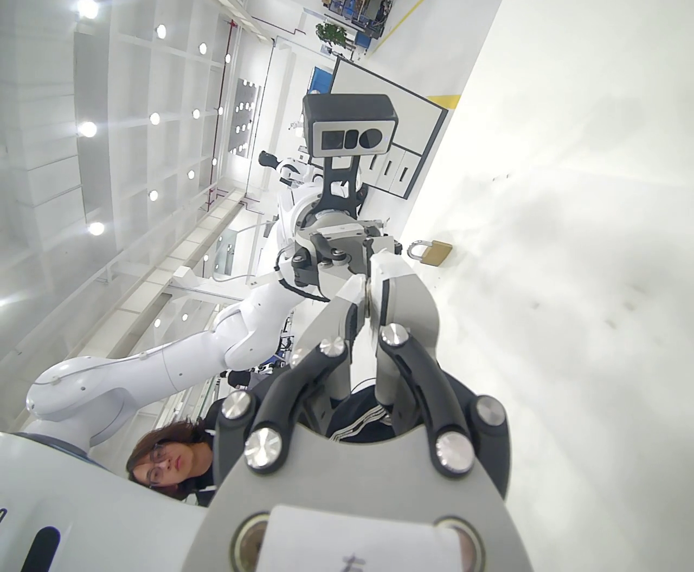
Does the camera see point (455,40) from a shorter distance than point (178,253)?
yes
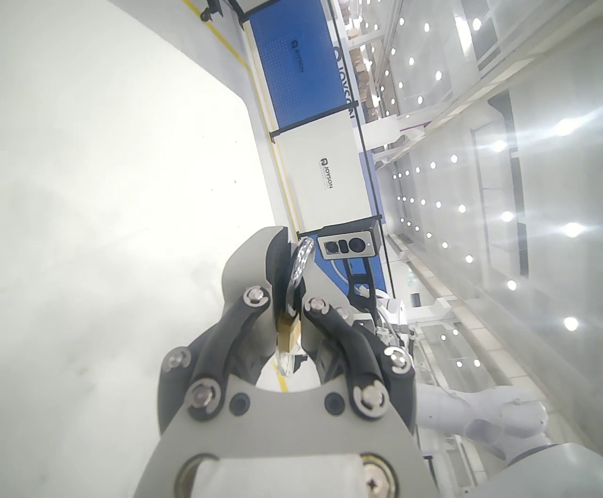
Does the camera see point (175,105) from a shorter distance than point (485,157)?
yes
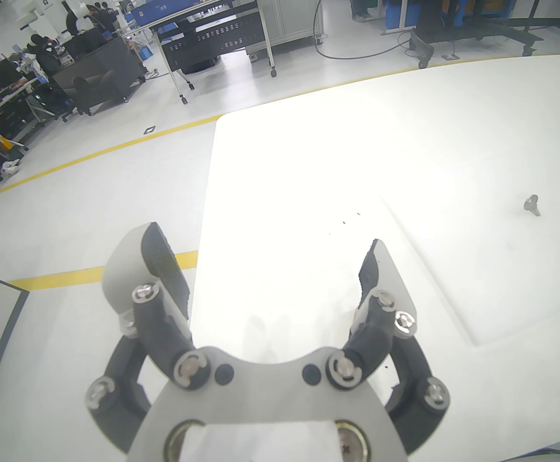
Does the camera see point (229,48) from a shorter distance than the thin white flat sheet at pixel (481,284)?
no
